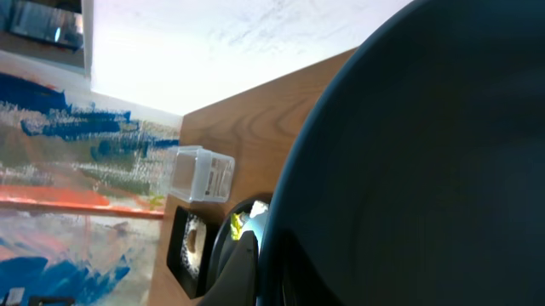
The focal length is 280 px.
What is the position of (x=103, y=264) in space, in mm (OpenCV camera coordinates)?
(-622, 424, 1022)

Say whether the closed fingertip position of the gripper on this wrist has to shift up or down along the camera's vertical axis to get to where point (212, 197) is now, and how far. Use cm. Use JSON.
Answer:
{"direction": "down", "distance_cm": 7.3}

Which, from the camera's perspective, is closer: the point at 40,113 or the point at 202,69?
the point at 202,69

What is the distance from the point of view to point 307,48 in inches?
18.01

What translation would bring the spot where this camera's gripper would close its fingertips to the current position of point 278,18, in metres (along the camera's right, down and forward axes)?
(0.012, -0.225, 0.297)

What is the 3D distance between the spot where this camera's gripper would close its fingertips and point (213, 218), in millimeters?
666

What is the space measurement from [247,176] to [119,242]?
741 millimetres

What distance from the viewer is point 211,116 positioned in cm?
89.2

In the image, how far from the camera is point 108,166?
103.6 cm

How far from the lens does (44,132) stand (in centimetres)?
92.9

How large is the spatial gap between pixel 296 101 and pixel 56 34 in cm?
84.1

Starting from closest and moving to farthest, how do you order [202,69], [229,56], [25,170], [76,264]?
[229,56] < [202,69] < [25,170] < [76,264]

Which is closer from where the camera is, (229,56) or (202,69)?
(229,56)

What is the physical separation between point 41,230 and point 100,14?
2.742ft

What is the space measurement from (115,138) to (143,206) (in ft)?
0.94

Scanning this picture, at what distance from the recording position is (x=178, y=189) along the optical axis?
798 millimetres

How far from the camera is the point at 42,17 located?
80.7 cm

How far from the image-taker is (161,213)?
44.92 inches

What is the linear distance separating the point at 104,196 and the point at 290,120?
33.84 inches

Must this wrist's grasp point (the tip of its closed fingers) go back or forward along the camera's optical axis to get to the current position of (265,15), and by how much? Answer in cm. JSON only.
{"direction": "forward", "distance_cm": 29.6}

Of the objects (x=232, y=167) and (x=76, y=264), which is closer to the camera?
(x=232, y=167)

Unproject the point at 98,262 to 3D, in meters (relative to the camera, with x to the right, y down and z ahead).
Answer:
(-0.635, 0.411, 1.013)

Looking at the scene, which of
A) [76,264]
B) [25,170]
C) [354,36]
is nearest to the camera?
[354,36]

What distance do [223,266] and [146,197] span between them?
63.4 centimetres

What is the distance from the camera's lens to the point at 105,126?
3.373 feet

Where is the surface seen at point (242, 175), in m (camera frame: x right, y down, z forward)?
(-0.064, 0.056, 0.643)

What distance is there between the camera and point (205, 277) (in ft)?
2.15
